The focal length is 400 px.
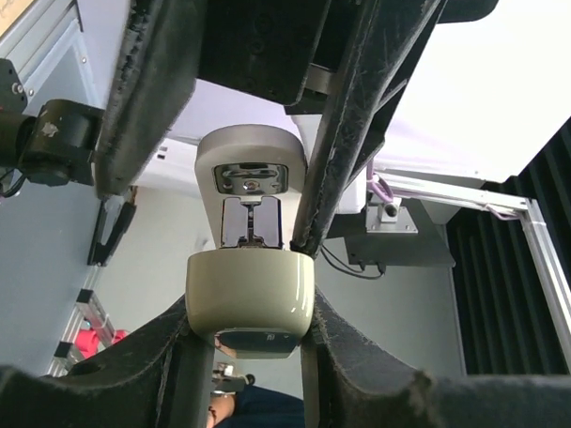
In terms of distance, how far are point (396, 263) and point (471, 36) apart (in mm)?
424

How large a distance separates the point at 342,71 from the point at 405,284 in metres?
3.610

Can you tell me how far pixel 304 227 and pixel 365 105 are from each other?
1.29 inches

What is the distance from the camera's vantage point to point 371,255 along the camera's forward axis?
2.650ft

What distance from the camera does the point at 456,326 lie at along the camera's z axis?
343.1 cm

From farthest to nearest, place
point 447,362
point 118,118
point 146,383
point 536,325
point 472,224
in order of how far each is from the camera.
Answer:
point 472,224
point 447,362
point 536,325
point 118,118
point 146,383

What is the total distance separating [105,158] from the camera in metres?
0.088

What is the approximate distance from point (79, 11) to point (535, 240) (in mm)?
961

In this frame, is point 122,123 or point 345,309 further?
point 345,309

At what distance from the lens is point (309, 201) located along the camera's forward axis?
9.3 cm

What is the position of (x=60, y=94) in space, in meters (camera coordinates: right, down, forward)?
(-0.350, -0.186, 0.619)

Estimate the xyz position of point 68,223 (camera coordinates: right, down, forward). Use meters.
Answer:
(-0.395, 0.018, 0.724)

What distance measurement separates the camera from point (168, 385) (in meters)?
0.073

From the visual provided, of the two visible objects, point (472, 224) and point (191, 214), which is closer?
point (191, 214)

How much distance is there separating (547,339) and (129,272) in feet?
8.793

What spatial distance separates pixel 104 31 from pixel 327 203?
71.2 cm

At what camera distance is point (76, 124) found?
41.7 cm

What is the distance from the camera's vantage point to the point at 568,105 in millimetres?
772

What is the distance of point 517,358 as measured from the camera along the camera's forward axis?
109.00 inches

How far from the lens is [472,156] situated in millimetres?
887

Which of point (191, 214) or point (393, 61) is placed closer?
point (393, 61)

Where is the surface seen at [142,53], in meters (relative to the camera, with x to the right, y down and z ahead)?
(-0.032, -0.036, 0.090)

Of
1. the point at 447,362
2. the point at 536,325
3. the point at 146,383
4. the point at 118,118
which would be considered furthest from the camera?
the point at 447,362
